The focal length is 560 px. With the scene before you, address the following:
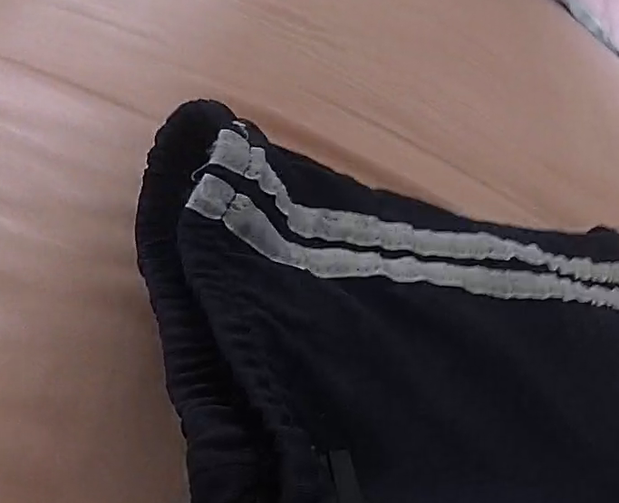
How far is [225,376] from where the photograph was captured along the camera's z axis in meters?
0.109

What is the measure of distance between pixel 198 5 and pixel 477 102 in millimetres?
175

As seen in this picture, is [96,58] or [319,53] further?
[319,53]

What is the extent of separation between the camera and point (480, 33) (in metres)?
0.417

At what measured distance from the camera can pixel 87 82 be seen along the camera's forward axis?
0.687ft

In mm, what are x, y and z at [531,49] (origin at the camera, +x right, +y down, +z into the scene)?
(198, -184, 453)

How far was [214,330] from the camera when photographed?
0.382 feet

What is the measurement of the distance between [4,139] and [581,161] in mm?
347

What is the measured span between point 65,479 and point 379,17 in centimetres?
32.9

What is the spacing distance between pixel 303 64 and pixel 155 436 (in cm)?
20.1

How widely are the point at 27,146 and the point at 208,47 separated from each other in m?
0.108

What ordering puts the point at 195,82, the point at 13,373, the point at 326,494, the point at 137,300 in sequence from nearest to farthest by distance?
the point at 326,494, the point at 13,373, the point at 137,300, the point at 195,82

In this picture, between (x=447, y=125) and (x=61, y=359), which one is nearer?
(x=61, y=359)

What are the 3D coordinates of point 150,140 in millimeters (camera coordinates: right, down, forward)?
(-59, -43, 204)

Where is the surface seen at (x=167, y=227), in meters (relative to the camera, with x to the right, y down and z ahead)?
(-0.036, -0.006, 0.142)

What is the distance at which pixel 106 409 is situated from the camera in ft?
0.461

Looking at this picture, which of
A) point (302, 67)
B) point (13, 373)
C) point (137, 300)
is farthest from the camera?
point (302, 67)

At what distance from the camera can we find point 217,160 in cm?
15.8

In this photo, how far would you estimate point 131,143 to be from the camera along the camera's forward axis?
19.9 centimetres

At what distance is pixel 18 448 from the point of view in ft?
0.407

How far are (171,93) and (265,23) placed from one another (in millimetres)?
92

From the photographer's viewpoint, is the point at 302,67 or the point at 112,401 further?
the point at 302,67

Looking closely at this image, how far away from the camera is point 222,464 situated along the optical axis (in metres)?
0.091
